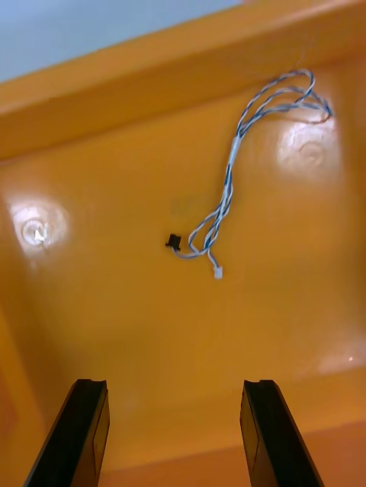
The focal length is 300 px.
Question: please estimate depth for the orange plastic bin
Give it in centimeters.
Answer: Roughly 21.5 centimetres.

